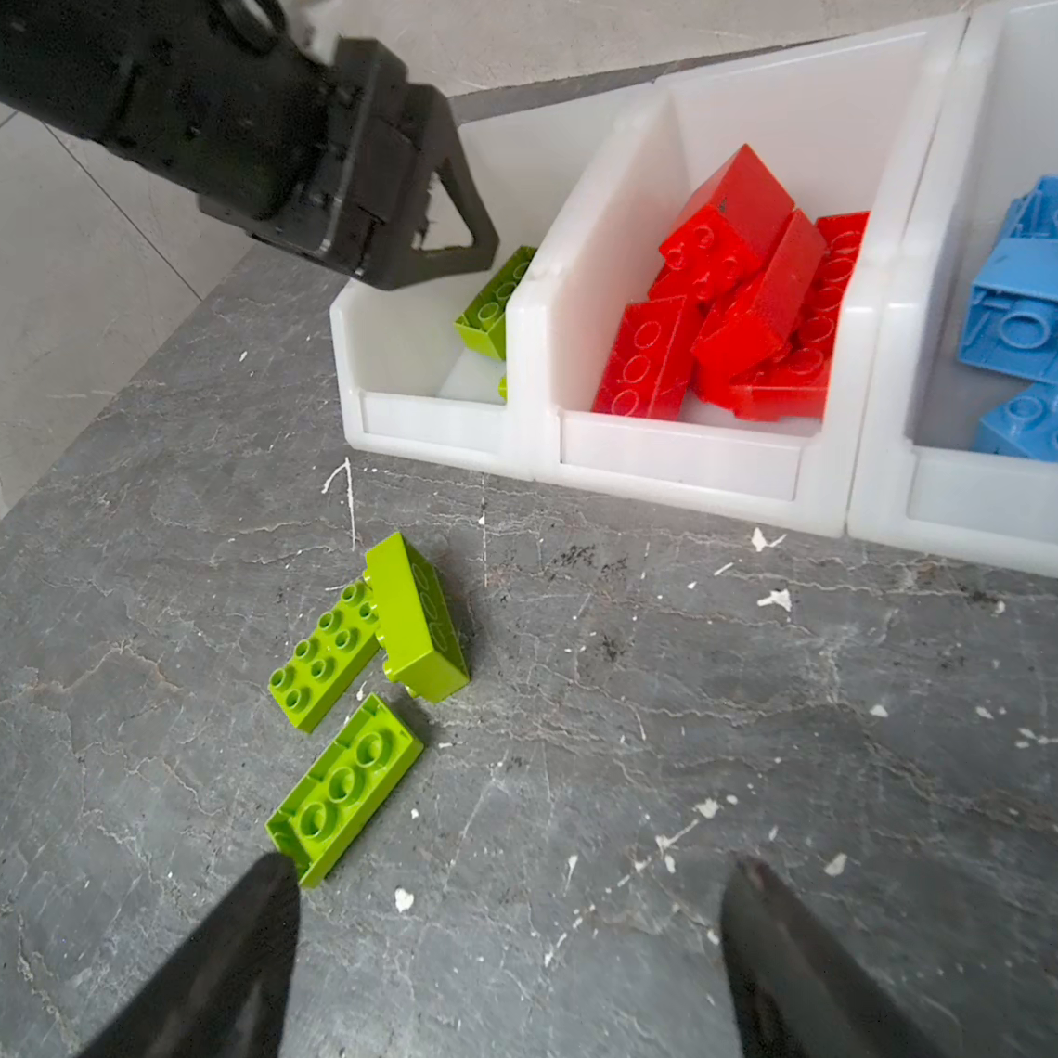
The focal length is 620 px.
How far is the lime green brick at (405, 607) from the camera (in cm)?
25.3
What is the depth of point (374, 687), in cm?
28.0
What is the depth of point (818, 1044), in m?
0.066
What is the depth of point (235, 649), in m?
0.332
